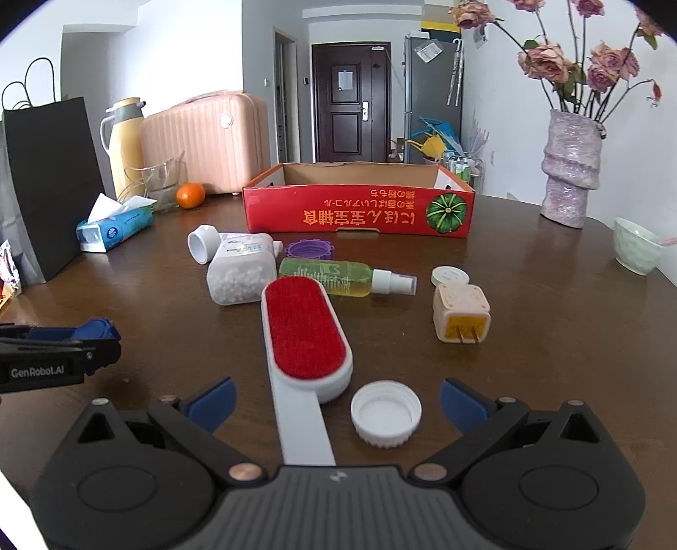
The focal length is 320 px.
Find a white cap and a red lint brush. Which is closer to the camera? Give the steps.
White cap: at (386, 412), depth ≈ 17.5 cm
Red lint brush: at (306, 334), depth ≈ 21.3 cm
Compare the depths: 17.5 < 21.3
Closer: white cap
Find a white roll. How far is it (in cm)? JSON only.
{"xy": [202, 243], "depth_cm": 34.8}
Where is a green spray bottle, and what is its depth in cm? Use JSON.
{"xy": [334, 277], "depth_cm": 28.7}
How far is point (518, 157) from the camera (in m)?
1.248
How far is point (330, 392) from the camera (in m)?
0.188
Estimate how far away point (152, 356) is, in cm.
23.4
